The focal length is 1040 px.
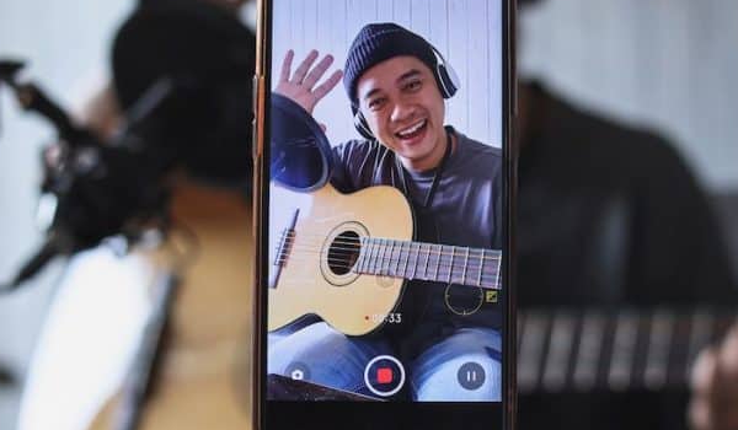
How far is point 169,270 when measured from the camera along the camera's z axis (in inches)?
32.4

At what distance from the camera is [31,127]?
2.02m

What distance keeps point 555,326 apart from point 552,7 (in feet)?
2.53

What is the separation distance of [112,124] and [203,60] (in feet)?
1.02

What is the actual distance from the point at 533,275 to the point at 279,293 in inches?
35.0

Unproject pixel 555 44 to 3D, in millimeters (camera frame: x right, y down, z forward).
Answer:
(285, -260, 1592)

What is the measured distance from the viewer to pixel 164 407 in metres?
0.75

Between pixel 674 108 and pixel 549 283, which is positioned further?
pixel 674 108

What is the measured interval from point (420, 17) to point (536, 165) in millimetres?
941

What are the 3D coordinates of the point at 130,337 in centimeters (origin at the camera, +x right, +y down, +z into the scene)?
(-18, 9, 78)

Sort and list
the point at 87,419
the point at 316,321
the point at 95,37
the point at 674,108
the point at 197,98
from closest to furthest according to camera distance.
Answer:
1. the point at 316,321
2. the point at 197,98
3. the point at 87,419
4. the point at 674,108
5. the point at 95,37

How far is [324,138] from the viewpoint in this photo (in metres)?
0.26

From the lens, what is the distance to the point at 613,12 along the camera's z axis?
1561mm

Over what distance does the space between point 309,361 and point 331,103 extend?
64 mm

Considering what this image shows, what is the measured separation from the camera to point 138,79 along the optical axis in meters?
0.52

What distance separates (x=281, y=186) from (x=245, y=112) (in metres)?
0.29

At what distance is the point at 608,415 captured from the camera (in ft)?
3.46

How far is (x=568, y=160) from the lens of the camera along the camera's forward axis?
120cm

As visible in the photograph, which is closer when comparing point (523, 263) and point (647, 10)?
point (523, 263)

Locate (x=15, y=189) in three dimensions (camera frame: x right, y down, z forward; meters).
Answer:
(-0.69, -0.05, 2.07)

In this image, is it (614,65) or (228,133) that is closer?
(228,133)

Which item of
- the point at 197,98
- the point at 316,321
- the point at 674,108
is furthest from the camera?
the point at 674,108

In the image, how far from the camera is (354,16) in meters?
0.26
